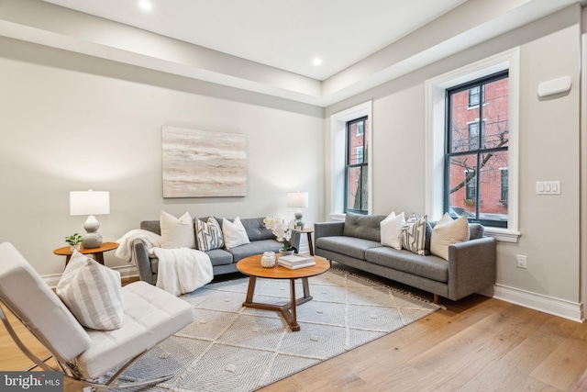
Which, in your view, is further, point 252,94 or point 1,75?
point 252,94

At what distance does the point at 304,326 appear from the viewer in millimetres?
2359

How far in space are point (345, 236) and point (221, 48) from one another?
323 cm

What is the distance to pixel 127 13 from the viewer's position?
3.07 m

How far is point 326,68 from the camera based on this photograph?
443 cm

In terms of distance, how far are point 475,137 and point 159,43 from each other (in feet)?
13.3

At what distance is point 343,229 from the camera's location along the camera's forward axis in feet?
14.6

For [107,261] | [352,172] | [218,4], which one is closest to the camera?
[218,4]

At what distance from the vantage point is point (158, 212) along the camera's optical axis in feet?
12.7

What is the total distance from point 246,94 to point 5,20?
8.98 ft

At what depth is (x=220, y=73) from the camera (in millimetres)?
3932

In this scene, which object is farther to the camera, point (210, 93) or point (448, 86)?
point (210, 93)

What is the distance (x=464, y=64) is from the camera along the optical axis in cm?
329

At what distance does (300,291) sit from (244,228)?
1.37 metres

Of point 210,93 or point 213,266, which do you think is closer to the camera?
point 213,266

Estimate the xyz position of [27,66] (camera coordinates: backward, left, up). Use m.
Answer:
(-3.14, 2.96, 1.44)

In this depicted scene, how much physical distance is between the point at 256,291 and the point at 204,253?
0.76 meters

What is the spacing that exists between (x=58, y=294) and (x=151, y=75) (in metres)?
3.21

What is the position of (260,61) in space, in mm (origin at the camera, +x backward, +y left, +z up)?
(-4203, 487, 2004)

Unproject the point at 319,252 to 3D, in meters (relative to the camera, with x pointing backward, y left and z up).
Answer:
(-4.25, -0.40, -0.86)

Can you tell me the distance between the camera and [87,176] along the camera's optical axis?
11.3ft

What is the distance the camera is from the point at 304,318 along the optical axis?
2.50 m

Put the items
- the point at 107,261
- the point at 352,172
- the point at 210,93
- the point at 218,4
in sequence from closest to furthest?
the point at 218,4 < the point at 107,261 < the point at 210,93 < the point at 352,172
